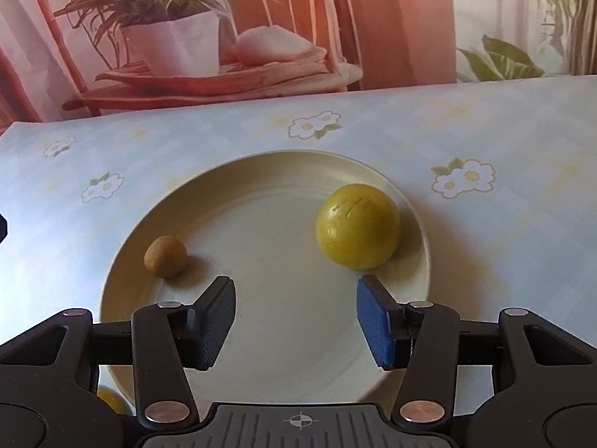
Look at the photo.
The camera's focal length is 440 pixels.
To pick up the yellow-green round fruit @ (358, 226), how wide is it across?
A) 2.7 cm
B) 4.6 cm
B)
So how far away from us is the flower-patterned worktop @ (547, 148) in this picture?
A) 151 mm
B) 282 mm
B)
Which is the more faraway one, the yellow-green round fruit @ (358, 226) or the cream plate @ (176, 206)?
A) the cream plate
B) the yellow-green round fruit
A)
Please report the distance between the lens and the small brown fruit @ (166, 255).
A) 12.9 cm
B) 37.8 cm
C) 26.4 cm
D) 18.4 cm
C)
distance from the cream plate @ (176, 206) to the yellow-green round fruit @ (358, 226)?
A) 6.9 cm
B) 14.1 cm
B)
